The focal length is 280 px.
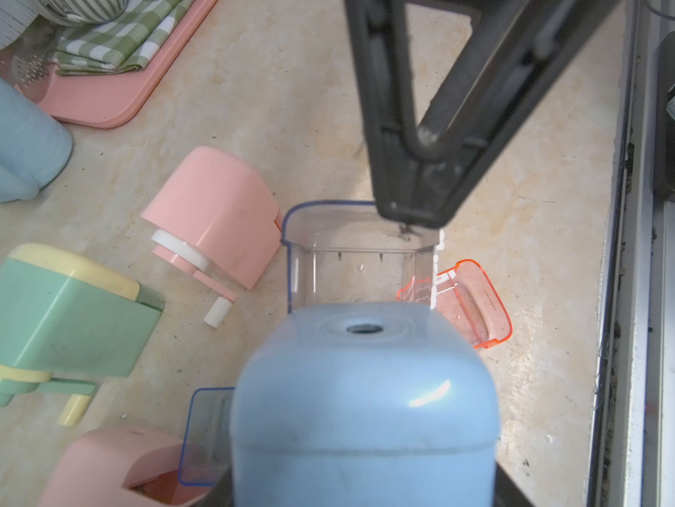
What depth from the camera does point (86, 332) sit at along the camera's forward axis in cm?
17.5

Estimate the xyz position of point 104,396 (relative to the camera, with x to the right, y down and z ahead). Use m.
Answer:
(-0.165, 0.096, 0.208)

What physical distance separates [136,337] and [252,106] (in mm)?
240

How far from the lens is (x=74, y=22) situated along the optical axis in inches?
15.17

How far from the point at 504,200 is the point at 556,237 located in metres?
0.048

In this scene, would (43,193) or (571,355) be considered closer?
(571,355)

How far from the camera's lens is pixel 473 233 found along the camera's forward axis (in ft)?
0.750

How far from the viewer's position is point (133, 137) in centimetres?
32.4

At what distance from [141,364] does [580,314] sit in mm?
323

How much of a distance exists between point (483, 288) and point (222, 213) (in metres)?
0.188

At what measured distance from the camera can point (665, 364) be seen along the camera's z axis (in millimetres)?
172

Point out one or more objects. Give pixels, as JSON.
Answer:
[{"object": "clear tray", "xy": [360, 259]}, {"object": "pale blue pencil sharpener", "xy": [364, 395]}]

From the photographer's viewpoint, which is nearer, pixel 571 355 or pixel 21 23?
pixel 571 355

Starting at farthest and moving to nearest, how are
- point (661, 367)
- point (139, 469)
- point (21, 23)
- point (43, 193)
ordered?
point (21, 23) > point (43, 193) > point (661, 367) > point (139, 469)

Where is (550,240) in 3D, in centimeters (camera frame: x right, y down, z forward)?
(17.3, -1.0, 21.9)

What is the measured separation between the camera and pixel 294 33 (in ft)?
1.219

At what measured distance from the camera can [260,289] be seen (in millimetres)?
228

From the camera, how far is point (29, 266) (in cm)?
16.8
